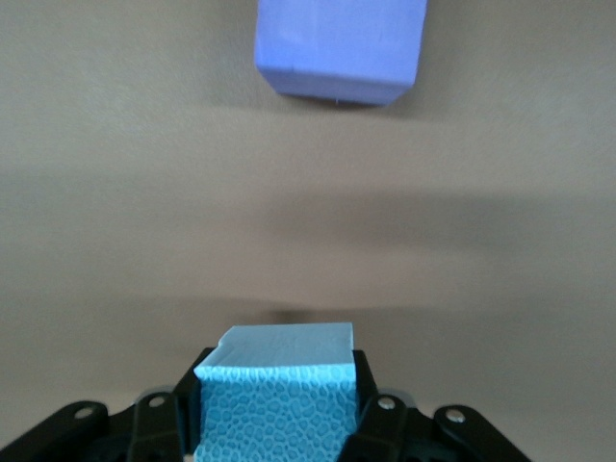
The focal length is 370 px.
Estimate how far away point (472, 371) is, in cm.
22.2
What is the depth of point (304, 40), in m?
0.131
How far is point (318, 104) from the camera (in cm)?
19.2
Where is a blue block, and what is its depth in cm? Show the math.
Position in the image: (345, 50)
Edges: (255, 52), (419, 52)
Apparent span = 419 - 255 = 164 px
True span ~ 5.8 cm
Distance from the camera = focal length * true span / apparent span = 370 * 5.8 / 164 = 13.1 cm
